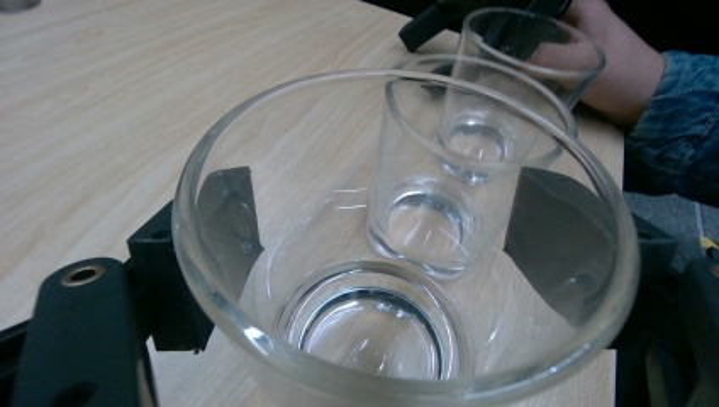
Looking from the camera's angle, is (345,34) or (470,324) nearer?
(470,324)

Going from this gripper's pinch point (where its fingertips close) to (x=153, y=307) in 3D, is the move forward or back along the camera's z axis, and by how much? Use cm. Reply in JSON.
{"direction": "back", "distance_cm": 3.1}

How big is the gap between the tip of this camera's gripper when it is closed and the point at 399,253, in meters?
0.068

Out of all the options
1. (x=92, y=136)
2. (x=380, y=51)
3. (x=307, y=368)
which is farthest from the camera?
(x=380, y=51)

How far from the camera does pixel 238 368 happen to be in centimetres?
14.6

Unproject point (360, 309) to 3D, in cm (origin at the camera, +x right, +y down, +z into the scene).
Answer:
(0.0, 4.7, 16.2)

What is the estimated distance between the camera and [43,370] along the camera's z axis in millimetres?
49

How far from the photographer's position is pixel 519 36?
22.6 centimetres

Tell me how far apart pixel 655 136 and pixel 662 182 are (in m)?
0.043

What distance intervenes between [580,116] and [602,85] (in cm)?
3.6

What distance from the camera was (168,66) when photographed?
0.285 metres

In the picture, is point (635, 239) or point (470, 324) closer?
point (635, 239)

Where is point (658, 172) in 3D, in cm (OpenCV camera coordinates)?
(23.2, -2.5, 28.3)

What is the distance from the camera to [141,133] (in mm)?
232

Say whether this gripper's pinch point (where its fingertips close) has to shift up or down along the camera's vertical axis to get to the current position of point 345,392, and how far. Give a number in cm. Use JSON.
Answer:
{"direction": "down", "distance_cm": 3.1}

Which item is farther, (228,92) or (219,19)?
(219,19)

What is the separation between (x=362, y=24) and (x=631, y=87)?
0.819 feet

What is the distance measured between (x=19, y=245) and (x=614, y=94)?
0.372 metres

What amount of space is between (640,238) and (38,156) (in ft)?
0.911

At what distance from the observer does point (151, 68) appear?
0.923 feet

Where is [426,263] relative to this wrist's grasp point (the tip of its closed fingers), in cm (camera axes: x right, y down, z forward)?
(2.5, 3.1, 5.7)

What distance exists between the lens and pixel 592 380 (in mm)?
159

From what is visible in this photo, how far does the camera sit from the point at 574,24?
10.43 inches

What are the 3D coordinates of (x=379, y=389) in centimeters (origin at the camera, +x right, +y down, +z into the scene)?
(0.3, 2.6, 5.1)

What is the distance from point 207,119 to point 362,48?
6.66 inches

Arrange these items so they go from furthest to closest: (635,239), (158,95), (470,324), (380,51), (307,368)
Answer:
(380,51)
(158,95)
(470,324)
(635,239)
(307,368)

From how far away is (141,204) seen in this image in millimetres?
194
